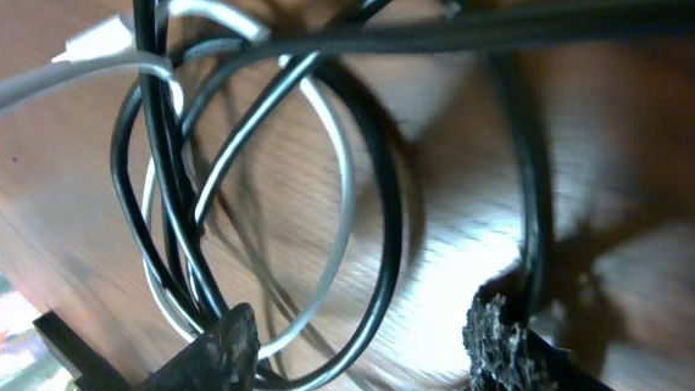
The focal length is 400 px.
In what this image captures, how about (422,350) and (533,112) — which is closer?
(533,112)

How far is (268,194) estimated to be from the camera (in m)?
0.121

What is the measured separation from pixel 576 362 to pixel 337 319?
0.230 feet

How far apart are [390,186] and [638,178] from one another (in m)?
0.046

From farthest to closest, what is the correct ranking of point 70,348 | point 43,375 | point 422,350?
point 43,375, point 70,348, point 422,350

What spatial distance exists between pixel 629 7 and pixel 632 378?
0.232ft

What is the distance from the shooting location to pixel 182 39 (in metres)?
0.112

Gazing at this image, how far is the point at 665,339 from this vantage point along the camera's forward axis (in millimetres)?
72

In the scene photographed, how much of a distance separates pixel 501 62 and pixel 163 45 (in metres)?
0.091

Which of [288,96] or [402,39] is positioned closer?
[402,39]

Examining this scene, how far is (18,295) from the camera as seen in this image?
0.811 meters

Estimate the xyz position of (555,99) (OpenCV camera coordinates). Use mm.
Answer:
(34, -16, 65)

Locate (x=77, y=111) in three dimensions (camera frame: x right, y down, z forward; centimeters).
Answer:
(-11.9, -3.7, 17.4)

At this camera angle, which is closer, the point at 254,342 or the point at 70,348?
the point at 254,342

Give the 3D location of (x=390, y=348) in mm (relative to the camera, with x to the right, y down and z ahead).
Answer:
(13, 47, 120)

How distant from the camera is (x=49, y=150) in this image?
217 millimetres

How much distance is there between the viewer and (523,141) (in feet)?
0.230

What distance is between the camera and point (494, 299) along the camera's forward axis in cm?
8.7

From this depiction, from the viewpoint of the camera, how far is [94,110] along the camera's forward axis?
0.163 meters

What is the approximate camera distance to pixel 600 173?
2.59 inches

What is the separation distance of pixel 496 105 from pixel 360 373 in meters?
0.105

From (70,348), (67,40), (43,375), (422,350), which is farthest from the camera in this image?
(43,375)
